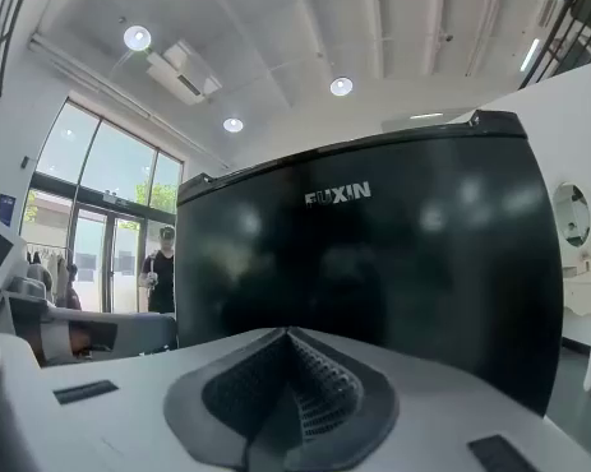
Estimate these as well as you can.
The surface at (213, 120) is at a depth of 482 centimetres.
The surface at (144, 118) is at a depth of 333 centimetres.
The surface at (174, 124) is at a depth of 382 centimetres.
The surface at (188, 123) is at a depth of 419 centimetres.
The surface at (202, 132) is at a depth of 468 centimetres.
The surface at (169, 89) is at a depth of 328 centimetres.
